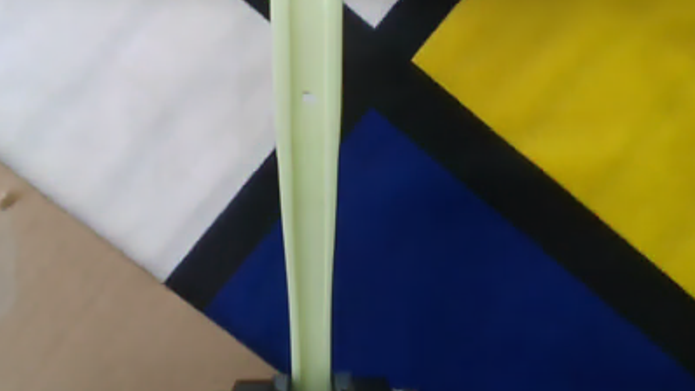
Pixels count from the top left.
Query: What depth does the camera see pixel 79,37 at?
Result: 32.4 centimetres
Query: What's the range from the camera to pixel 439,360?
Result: 34.0 centimetres
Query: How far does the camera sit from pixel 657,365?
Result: 34.4 centimetres
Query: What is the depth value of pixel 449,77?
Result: 33.0 centimetres
